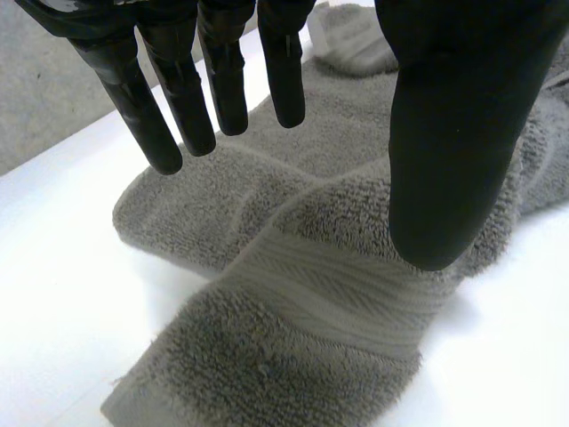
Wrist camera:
Looking through the camera, point (66, 142) is about 0.58 m away.
The camera sees point (12, 159) at a depth of 0.58 m.
Of point (253, 44) and point (15, 89), the camera is farther from point (253, 44).
